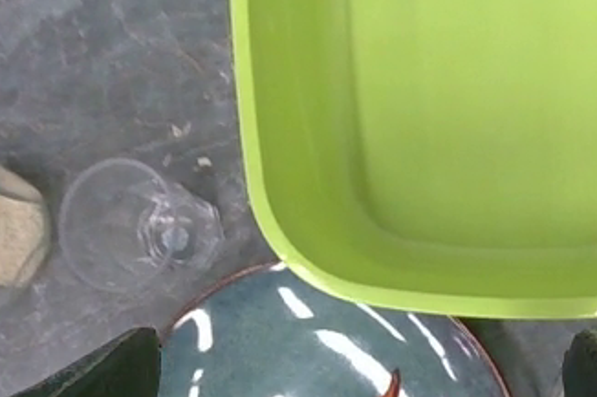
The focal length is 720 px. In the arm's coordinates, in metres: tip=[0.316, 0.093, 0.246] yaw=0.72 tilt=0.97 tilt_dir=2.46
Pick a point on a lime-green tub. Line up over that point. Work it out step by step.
Lime-green tub: pixel (574, 68)
Where the gripper would land: (460, 326)
Offset right in the image ≈ 0.060 m
Offset up in the image ≈ 0.130 m
Image right, in the arm's axes = (cos(yaw), sin(yaw)) = (cos(0.72), sin(0.72)) = (0.752, 0.659)
Image up, in the arm's axes = (-sin(yaw), cos(yaw)) = (-0.659, 0.752)
Move = offset right · image right + offset up · image up = 0.060 · (0.752, 0.659) + 0.130 · (-0.659, 0.752) = (-0.041, 0.137) m
Goal = tip + move = (0.316, 0.093) + (-0.041, 0.137) = (0.275, 0.230) m
Distance to move = √((-0.041)² + 0.137²) = 0.143 m
Already lined up (within 0.02 m)? 0.143 ≥ 0.02, so no
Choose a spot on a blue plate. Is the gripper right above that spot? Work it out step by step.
Blue plate: pixel (275, 361)
Where the gripper would land: (460, 326)
Offset right in the image ≈ -0.100 m
Offset up in the image ≈ -0.019 m
Image right, in the arm's axes = (cos(yaw), sin(yaw)) = (cos(0.72), sin(0.72)) = (0.752, 0.659)
Image up, in the arm's axes = (-sin(yaw), cos(yaw)) = (-0.659, 0.752)
Move = offset right · image right + offset up · image up = -0.100 · (0.752, 0.659) + (-0.019) · (-0.659, 0.752) = (-0.063, -0.080) m
Goal = tip + move = (0.316, 0.093) + (-0.063, -0.080) = (0.253, 0.013) m
Distance to move = √((-0.063)² + (-0.080)²) = 0.102 m
Lined up (within 0.02 m)? 0.102 ≥ 0.02, so no
